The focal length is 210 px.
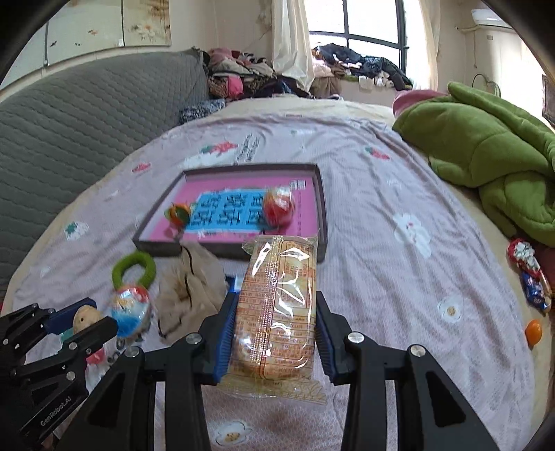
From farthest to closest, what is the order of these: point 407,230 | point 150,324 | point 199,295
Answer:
1. point 407,230
2. point 150,324
3. point 199,295

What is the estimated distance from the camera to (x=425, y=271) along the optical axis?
9.21 inches

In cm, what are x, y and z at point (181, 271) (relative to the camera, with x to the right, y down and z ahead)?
(-10.3, 3.2, 21.7)

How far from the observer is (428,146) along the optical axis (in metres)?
0.49

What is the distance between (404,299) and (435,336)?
0.06 meters

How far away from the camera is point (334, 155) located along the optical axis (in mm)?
489

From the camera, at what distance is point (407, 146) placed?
48.6 centimetres

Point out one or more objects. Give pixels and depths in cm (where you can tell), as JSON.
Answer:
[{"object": "cracker packet", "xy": [277, 305], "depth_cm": 9.9}, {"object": "tray", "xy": [321, 205]}, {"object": "bedspread", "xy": [382, 242], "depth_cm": 28.4}]

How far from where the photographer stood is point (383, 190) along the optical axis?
0.38 m

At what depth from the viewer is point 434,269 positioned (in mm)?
234

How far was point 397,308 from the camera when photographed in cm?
20.3

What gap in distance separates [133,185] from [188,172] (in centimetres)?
19.1

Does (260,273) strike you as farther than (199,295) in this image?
No

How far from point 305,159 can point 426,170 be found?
1.034 ft

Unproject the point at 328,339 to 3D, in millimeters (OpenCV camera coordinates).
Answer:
(22, 39, 79)

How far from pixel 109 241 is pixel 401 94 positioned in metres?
1.01

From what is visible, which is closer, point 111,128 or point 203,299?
point 203,299

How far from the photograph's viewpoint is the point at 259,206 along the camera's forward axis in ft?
1.19
